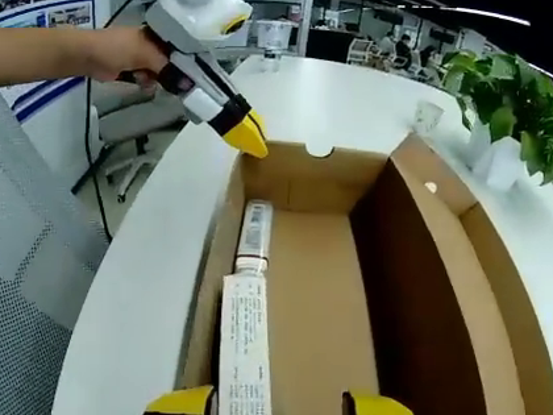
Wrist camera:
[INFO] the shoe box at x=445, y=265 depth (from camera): 6.4 in
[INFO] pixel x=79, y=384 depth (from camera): 5.9 in
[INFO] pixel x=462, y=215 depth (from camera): 12.5 in
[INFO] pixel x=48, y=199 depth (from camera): 8.5 in
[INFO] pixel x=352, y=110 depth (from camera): 26.5 in
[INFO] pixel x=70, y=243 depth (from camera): 9.3 in
